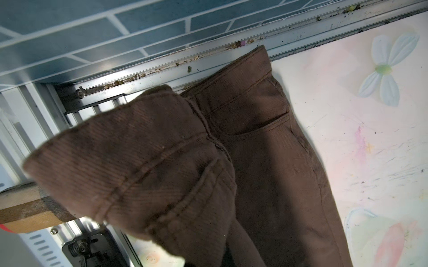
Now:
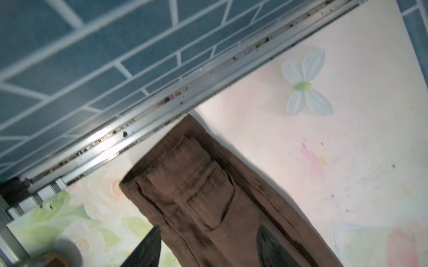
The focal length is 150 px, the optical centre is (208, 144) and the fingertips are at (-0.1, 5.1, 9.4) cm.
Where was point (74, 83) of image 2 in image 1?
out of view
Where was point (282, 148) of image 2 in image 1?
[339, 127]
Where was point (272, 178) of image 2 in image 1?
[319, 152]
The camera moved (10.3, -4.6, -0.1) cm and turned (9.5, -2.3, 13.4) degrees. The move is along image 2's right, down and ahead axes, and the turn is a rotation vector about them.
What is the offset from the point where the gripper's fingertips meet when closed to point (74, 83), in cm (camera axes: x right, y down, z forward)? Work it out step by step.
In image 1: out of view, so can't triangulate
Depth: about 13.2 cm
Right of the camera: about -11.8 cm
Down from the camera: about -5.1 cm
From the fingertips = (right, down, depth) - fingertips = (-11.8, -5.1, 13.2) - (-0.1, 5.1, 9.4) = (-11.7, -10.2, 3.8) cm
Between the fingers? no
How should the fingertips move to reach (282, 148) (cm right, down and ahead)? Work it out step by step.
In image 1: (339, 127)
Lens distortion: small
Without the rotation = (339, 127) rotated by (-9.5, 2.3, -13.4) degrees = (342, 121)
Shift in x = 342 - 282 = 60 px
Pixels from centre = 342 - 208 = 134 px
Depth = (focal length * move right - pixels from centre * move ahead) / shift = (150 * 10.3 - 134 * (-0.1)) / 60 = (1545 - (-13.4)) / 60 = 1558.4 / 60 = 26.0 cm
Right of the camera = (x - centre x) * depth / focal length = (282 - 208) * 26.0 / 150 = 12.8 cm
Down from the camera = (y - centre y) * depth / focal length = (148 - 144) * 26.0 / 150 = 0.7 cm
From the fingertips = (right, down, depth) - fingertips = (12.8, 0.7, 26.0) - (-0.1, 5.1, 9.4) = (12.9, -4.4, 16.6) cm
Between the fingers? no
